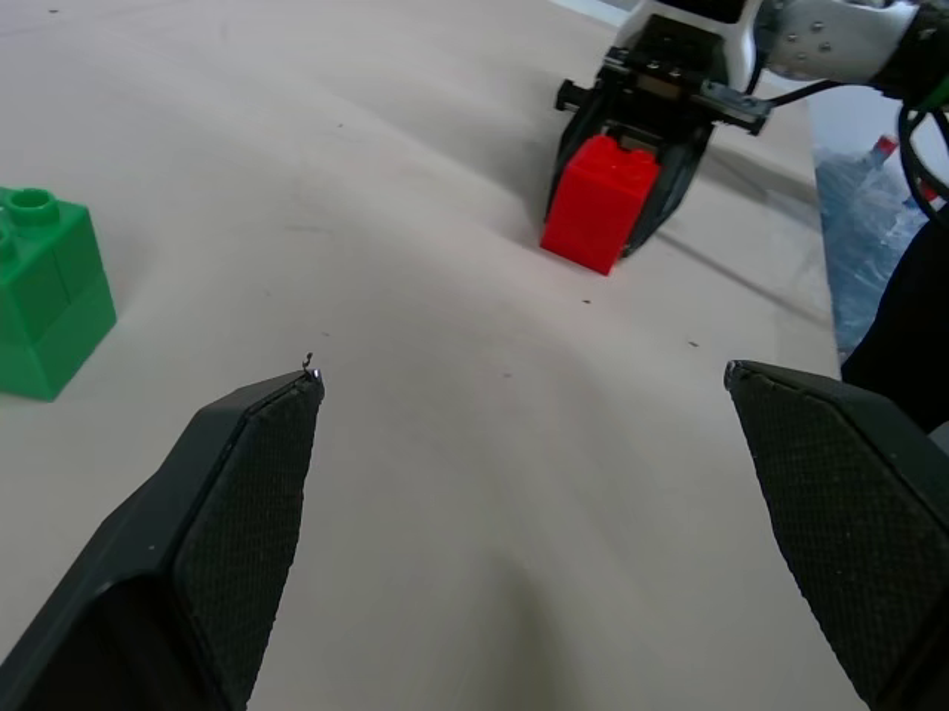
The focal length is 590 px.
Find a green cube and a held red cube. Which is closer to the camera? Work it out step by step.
Green cube: at (48, 292), depth ≈ 14.0 cm
Held red cube: at (601, 205), depth ≈ 22.7 cm
Depths: 14.0 < 22.7
Closer: green cube
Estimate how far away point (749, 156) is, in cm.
39.2
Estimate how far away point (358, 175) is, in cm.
26.2
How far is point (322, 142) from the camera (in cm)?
27.5
